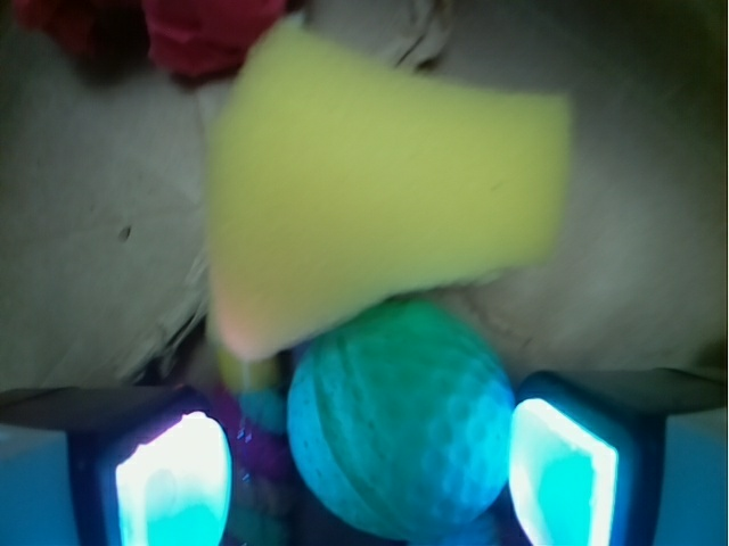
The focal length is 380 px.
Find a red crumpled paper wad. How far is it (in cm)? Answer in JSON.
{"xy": [195, 34], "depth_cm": 6.3}
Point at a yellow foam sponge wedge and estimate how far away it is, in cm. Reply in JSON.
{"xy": [376, 205], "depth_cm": 5.1}
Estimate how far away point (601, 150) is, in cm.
8.0
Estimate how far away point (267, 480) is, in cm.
7.7
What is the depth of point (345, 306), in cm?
5.4
